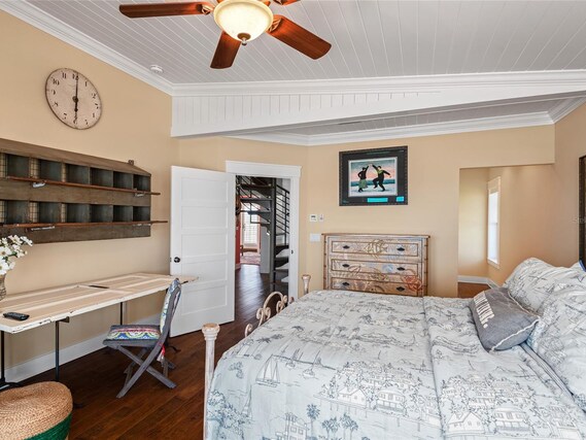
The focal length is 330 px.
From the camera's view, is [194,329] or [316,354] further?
[194,329]

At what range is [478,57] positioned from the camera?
2.62 m

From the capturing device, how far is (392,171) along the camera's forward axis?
14.7ft

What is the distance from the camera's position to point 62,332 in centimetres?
282

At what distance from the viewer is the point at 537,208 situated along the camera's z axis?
423 cm

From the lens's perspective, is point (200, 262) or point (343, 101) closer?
point (343, 101)

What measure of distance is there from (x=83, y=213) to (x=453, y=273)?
4183 millimetres

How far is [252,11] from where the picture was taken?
152 cm

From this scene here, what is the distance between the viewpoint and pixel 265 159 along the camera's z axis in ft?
15.1

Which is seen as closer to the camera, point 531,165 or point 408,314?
point 408,314

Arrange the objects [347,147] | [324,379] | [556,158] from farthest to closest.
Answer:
1. [347,147]
2. [556,158]
3. [324,379]

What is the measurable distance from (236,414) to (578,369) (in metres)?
1.48

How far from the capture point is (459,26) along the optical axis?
2.27m

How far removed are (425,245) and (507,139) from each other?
1586 millimetres

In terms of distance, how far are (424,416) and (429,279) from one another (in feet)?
10.6

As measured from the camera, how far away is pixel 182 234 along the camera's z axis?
3692 millimetres

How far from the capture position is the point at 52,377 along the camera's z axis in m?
2.58

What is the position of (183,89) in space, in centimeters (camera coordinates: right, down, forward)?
(-126, -151, 372)

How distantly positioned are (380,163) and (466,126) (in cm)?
109

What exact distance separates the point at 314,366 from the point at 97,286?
7.06 feet

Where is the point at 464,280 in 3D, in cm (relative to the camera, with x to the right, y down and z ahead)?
(341, 121, 665)

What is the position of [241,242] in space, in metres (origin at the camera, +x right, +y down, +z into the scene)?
(-1.82, 0.80, 11.44)

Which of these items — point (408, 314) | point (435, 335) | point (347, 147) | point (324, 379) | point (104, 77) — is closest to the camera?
point (324, 379)
